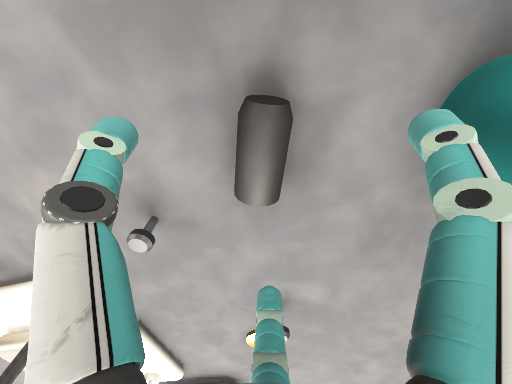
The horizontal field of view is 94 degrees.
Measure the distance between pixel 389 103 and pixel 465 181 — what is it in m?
0.12

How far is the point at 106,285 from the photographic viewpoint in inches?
2.14

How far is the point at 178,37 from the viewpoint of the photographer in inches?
5.88

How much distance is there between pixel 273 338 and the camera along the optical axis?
13.4 centimetres

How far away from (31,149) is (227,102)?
0.548ft

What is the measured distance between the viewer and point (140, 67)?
15.9 centimetres

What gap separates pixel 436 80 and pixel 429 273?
15.6 cm

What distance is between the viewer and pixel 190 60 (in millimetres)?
156

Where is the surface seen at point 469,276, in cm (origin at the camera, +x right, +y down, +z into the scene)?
(4.5, 1.8, 5.0)

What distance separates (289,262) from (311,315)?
10.2cm

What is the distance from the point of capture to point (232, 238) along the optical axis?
0.24m

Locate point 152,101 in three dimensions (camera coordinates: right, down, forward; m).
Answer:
(-0.074, -0.064, 0.171)

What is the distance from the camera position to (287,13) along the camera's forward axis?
141 millimetres

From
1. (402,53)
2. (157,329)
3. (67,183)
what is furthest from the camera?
(157,329)

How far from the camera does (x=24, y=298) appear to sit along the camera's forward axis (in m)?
0.28

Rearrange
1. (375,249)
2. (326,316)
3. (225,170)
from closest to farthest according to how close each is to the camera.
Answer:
(225,170) → (375,249) → (326,316)

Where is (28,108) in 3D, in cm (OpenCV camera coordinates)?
(-16.8, -6.2, 17.7)

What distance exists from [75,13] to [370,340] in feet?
1.48

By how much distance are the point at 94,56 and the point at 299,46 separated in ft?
0.44

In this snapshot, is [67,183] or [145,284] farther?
[145,284]

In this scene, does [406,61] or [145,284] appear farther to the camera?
[145,284]

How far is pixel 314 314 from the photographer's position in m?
0.30

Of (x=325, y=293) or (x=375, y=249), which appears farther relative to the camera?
(x=325, y=293)
